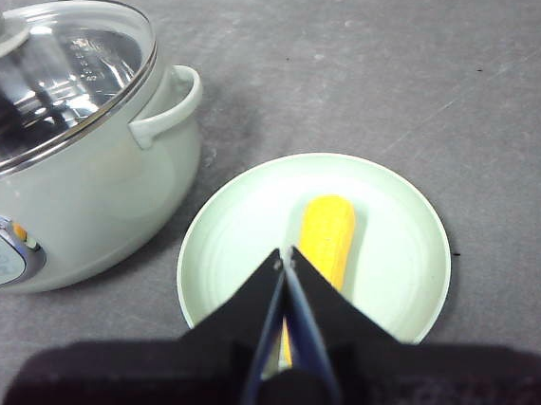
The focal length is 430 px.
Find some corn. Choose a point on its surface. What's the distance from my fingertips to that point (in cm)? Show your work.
Where the fingertips would meet: pixel (285, 258), depth ≈ 13.4 cm
Corn: pixel (326, 239), depth ≈ 30.5 cm
Ahead = object depth - fingertip depth = 30.5 - 13.4 = 17.1 cm
Right of the fingertips ≈ 2.9 cm
Down from the fingertips ≈ 1.9 cm
Straight-line distance = sqrt(ahead^2 + right^2 + down^2) = sqrt(17.1^2 + 2.9^2 + 1.9^2) = 17.4 cm
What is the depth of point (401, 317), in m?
0.296
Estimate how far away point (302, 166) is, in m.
0.386
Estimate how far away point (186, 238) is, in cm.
34.0
